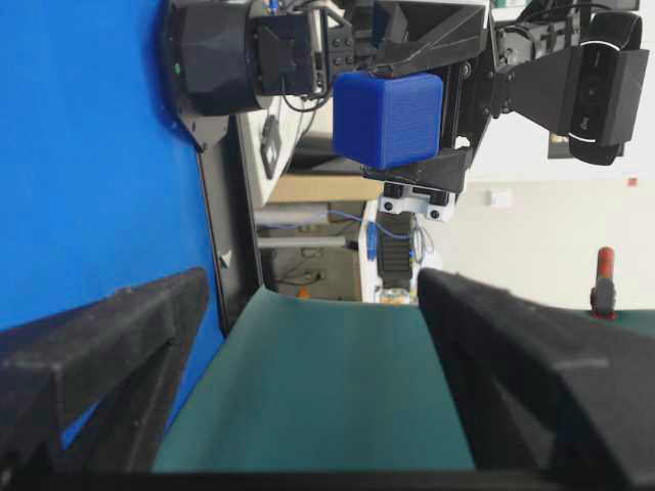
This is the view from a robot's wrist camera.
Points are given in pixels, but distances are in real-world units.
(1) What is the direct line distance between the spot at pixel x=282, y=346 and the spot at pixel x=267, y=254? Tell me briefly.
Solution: Roughly 209.8 cm in a straight line.
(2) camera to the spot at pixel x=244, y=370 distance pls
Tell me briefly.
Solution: 82.9 cm.
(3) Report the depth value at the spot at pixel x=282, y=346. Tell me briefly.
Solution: It's roughly 88.4 cm from the lens.
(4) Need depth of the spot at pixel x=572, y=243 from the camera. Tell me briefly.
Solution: Roughly 304.2 cm from the viewpoint.
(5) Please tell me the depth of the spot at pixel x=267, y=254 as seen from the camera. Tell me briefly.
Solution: That's 296.9 cm.
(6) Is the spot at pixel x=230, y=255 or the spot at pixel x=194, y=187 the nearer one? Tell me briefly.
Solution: The spot at pixel x=194, y=187 is nearer.
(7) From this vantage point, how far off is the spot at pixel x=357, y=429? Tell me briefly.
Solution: The spot at pixel x=357, y=429 sits about 71.8 cm away.
